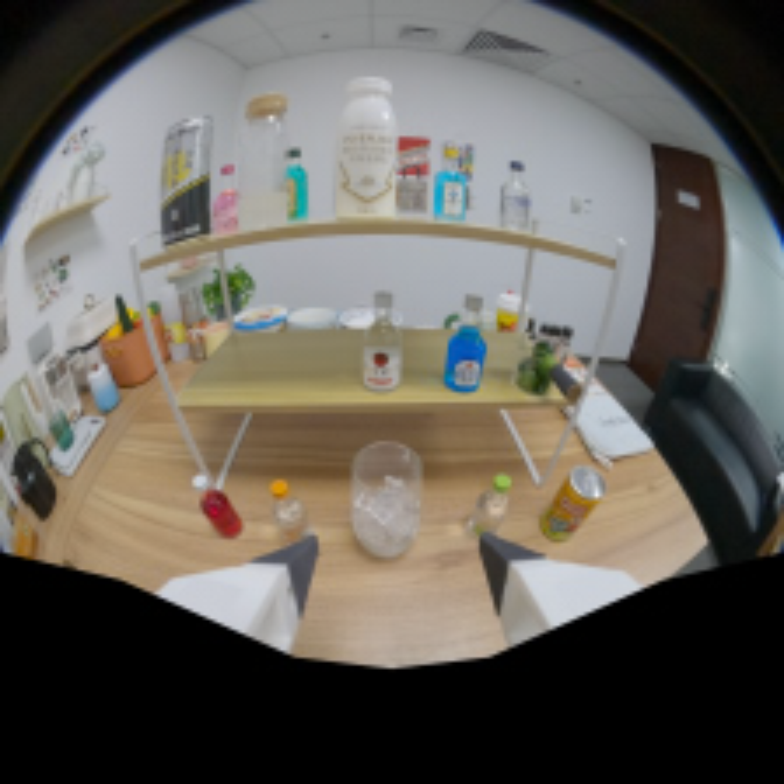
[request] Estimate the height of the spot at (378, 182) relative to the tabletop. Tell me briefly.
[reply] Its height is 360 mm.
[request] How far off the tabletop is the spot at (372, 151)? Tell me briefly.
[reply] It's 388 mm up.
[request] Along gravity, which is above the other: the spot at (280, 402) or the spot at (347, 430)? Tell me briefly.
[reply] The spot at (280, 402) is higher.
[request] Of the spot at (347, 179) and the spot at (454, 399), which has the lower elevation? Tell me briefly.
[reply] The spot at (454, 399) is lower.
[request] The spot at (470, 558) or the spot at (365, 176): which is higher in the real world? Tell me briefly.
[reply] The spot at (365, 176) is higher.
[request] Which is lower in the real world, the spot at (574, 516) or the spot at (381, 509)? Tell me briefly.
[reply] The spot at (574, 516) is lower.
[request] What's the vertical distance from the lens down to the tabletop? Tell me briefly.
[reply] It's 334 mm up.
